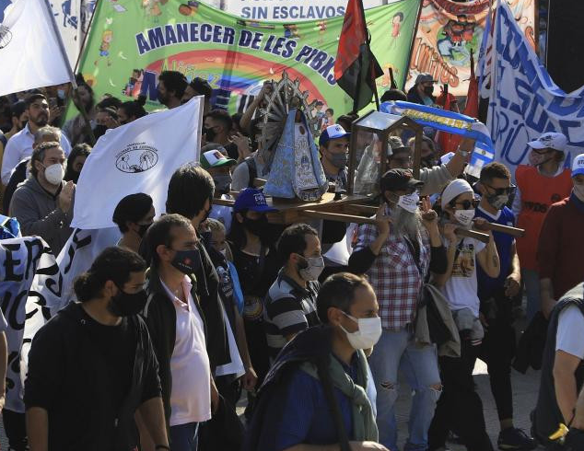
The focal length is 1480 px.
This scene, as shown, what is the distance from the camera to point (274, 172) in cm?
815

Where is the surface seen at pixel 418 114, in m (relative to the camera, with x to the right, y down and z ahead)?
(0.78, -0.69, 9.10)

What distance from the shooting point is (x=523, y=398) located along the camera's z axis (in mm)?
9773

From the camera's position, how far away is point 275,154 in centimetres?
824

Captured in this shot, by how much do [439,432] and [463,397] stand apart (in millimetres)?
364

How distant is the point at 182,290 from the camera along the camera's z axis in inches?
231

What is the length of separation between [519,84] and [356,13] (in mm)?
1453

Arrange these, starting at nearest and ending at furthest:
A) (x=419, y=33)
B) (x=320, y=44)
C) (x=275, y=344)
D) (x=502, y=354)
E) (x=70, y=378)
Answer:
(x=70, y=378) → (x=275, y=344) → (x=502, y=354) → (x=320, y=44) → (x=419, y=33)

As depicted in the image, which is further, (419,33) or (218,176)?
(419,33)

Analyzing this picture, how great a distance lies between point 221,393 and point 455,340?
166 centimetres

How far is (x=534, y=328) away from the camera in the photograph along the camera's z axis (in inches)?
335

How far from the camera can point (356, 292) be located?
4934mm

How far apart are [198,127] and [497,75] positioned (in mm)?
4636

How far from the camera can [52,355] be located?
204 inches

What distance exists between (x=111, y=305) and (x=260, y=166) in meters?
3.31

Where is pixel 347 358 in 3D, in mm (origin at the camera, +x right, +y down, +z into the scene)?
(187, 445, 4967)

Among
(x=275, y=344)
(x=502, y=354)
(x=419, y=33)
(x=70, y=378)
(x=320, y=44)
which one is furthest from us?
(x=419, y=33)

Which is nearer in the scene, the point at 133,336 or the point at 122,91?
the point at 133,336

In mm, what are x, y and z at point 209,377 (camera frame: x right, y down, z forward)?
(-328, 608, 5944)

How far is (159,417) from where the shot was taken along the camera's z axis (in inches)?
213

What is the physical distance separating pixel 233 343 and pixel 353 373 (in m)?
1.64

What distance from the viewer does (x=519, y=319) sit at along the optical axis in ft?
32.5
